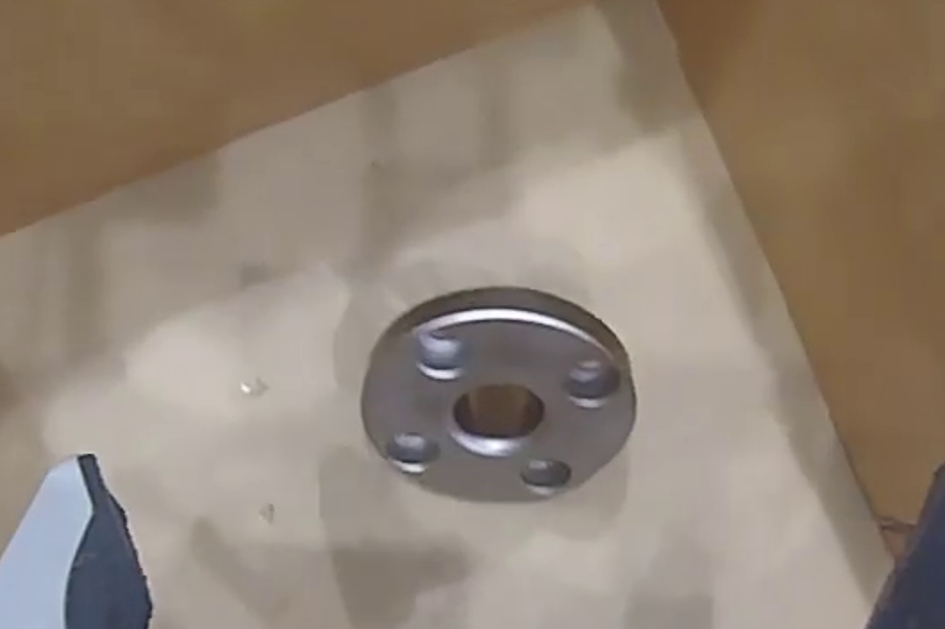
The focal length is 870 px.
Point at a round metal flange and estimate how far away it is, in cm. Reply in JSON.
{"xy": [483, 392], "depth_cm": 18.1}
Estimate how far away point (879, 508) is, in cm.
21.2
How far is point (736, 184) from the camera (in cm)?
21.0
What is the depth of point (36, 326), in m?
0.185
